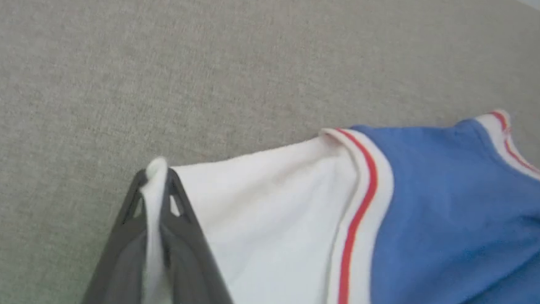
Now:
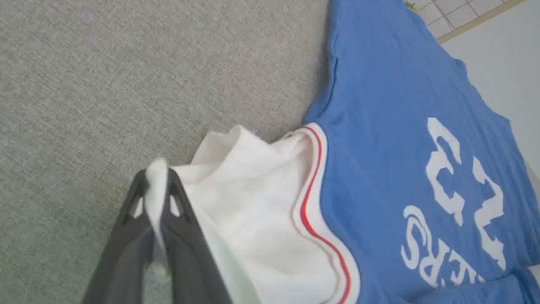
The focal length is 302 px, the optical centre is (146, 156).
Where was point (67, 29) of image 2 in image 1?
[70, 259]
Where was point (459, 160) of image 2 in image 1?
out of view
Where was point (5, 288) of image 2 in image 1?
out of view
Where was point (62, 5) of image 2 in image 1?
[57, 232]
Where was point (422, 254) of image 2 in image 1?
out of view
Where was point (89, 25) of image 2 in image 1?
[91, 242]
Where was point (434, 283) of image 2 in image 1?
out of view
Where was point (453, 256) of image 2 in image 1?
out of view
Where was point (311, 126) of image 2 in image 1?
moved
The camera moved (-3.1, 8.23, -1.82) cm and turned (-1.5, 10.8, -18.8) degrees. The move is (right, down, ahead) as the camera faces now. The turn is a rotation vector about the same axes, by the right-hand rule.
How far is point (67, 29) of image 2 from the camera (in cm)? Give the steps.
Same point in image 1: (70, 259)
Lens distortion: small
Corrected for the turn = (70, 259) rotated by (1.5, -10.8, 18.8) degrees = (-24, 216)
Disparity in y = 216 - 29 = 187 px
Pixels from centre = 216 - 156 = 60 px
Depth = (focal length × move down - pixels from centre × move ahead) / disparity = (302 × 8.23 - 60 × (-1.82)) / 187 = (2485.46 - (-109.2)) / 187 = 2594.66 / 187 = 13.9 cm
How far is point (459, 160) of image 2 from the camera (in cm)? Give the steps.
Same point in image 1: out of view, so can't triangulate
Depth by eye ≈ 25.2 cm
